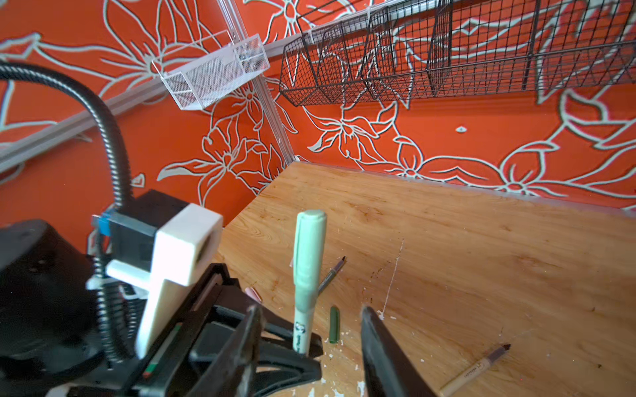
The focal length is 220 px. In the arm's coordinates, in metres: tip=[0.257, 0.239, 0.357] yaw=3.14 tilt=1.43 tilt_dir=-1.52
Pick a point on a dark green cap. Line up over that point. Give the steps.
Dark green cap: pixel (334, 324)
Spot straight below the gripper: below the picture
Error right in the picture ≈ -0.066 m
Error up in the picture ≈ 0.154 m
Picture right, in the arm's axes = (cos(yaw), sin(yaw)) = (cos(3.14), sin(3.14)) = (-1.000, 0.002)
Picture up, in the arm's axes = (-sin(yaw), cos(yaw)) = (-0.002, -1.000)
Move = error right * picture right + error up * picture up = -0.066 * (-1.000, 0.002) + 0.154 * (-0.002, -1.000) = (0.066, -0.154) m
Target = tip + move = (0.257, 0.239) + (0.066, -0.154) = (0.323, 0.085) m
Distance to move = sqrt(0.066^2 + (-0.154)^2) = 0.168 m
Already lined up (within 0.02 m)? 0.168 >= 0.02, so no
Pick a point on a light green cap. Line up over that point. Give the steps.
Light green cap: pixel (310, 241)
Spot straight below the gripper: below the picture
Error right in the picture ≈ 0.006 m
Error up in the picture ≈ 0.026 m
Picture right, in the arm's axes = (cos(yaw), sin(yaw)) = (cos(3.14), sin(3.14)) = (-1.000, 0.002)
Picture up, in the arm's axes = (-sin(yaw), cos(yaw)) = (-0.002, -1.000)
Move = error right * picture right + error up * picture up = 0.006 * (-1.000, 0.002) + 0.026 * (-0.002, -1.000) = (-0.006, -0.026) m
Target = tip + move = (0.257, 0.239) + (-0.006, -0.026) = (0.251, 0.213) m
Distance to move = sqrt((-0.006)^2 + (-0.026)^2) = 0.027 m
Already lined up (within 0.02 m)? 0.027 >= 0.02, so no
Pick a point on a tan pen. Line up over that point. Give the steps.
Tan pen: pixel (478, 367)
Spot straight below the gripper: below the picture
Error right in the picture ≈ 0.133 m
Error up in the picture ≈ 0.069 m
Picture right, in the arm's axes = (cos(yaw), sin(yaw)) = (cos(3.14), sin(3.14)) = (-1.000, 0.002)
Picture up, in the arm's axes = (-sin(yaw), cos(yaw)) = (-0.002, -1.000)
Move = error right * picture right + error up * picture up = 0.133 * (-1.000, 0.002) + 0.069 * (-0.002, -1.000) = (-0.133, -0.069) m
Target = tip + move = (0.257, 0.239) + (-0.133, -0.069) = (0.124, 0.170) m
Distance to move = sqrt((-0.133)^2 + (-0.069)^2) = 0.150 m
Already lined up (within 0.02 m)? 0.150 >= 0.02, so no
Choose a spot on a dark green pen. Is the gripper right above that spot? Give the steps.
Dark green pen: pixel (331, 275)
Spot straight below the gripper: below the picture
Error right in the picture ≈ -0.061 m
Error up in the picture ≈ 0.252 m
Picture right, in the arm's axes = (cos(yaw), sin(yaw)) = (cos(3.14), sin(3.14)) = (-1.000, 0.002)
Picture up, in the arm's axes = (-sin(yaw), cos(yaw)) = (-0.002, -1.000)
Move = error right * picture right + error up * picture up = -0.061 * (-1.000, 0.002) + 0.252 * (-0.002, -1.000) = (0.060, -0.252) m
Target = tip + move = (0.257, 0.239) + (0.060, -0.252) = (0.317, -0.013) m
Distance to move = sqrt(0.060^2 + (-0.252)^2) = 0.259 m
Lined up (within 0.02 m)? 0.259 >= 0.02, so no
